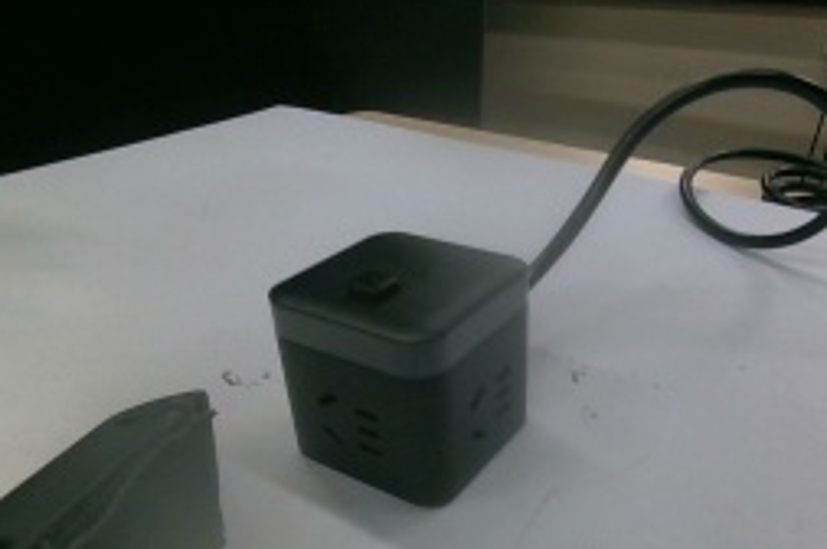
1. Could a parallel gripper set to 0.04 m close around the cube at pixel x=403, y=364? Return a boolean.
false
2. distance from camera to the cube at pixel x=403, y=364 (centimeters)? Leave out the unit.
18.1
